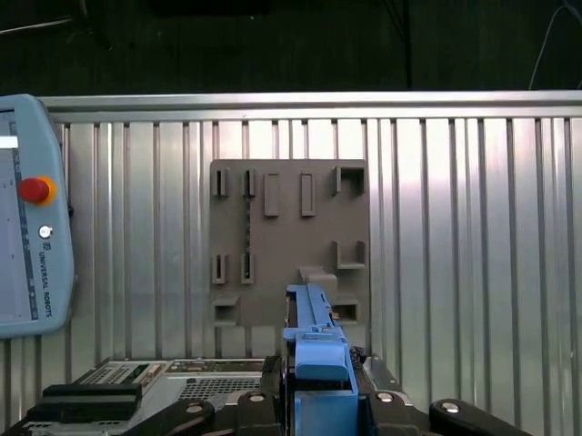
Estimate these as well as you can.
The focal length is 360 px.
I want to know how far pixel [68, 361] is from the camera. Tell me briefly.
Answer:
The z-distance from the camera to pixel [68, 361] is 46.9 centimeters.
Please determine whether pixel [245, 409] is closer to the camera than pixel [414, 174]. Write 1 for yes and 0 for no.
Answer:
1
Say the depth of pixel [85, 99]. Tell me briefly.
Answer:
From the lens, pixel [85, 99] is about 47.3 centimeters away.
what depth is pixel [166, 349] at
Tell me briefly.
Answer:
The camera is separated from pixel [166, 349] by 47.0 centimeters.
Which one is more distant from the lens: pixel [323, 247] or pixel [359, 46]? Tell me briefly.
Answer:
Checking pixel [323, 247] against pixel [359, 46], the farther from the camera turns out to be pixel [359, 46].
dist pixel [359, 46] to pixel [166, 349]? Tell me briefly.
Answer:
A straight line from pixel [359, 46] to pixel [166, 349] would be 123.0 centimeters long.
